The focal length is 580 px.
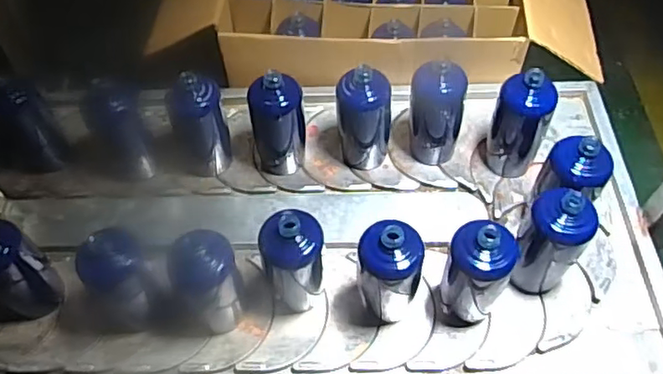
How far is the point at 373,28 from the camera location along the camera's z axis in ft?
3.398

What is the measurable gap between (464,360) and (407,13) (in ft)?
1.936

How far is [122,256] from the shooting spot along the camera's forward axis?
2.380 feet

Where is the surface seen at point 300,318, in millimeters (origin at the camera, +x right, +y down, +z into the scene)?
(-45, 187, 833)

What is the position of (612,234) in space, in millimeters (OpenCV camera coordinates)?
(436, 74, 909)

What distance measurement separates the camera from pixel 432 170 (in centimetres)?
96.5

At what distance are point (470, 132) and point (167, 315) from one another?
570 millimetres

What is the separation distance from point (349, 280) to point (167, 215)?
32.8 cm

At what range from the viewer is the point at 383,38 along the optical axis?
1.028 meters

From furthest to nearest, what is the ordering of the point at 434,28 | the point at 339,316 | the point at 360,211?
the point at 434,28 > the point at 360,211 > the point at 339,316

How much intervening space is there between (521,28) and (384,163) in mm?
350

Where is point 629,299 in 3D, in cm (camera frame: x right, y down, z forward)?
(43.7, 16.5, 85.9)

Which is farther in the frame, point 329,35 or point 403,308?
point 329,35

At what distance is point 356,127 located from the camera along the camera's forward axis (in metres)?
0.898

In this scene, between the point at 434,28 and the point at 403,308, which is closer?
the point at 403,308

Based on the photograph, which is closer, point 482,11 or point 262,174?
point 262,174

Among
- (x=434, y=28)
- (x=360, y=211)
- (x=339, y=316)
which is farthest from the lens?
(x=434, y=28)

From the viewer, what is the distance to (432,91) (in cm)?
88.5

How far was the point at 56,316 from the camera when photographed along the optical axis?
32.89 inches

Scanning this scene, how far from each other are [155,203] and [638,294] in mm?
755

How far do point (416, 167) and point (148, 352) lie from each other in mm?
500

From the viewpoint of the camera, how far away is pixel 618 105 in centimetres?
207.6

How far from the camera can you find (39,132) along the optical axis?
0.923 m
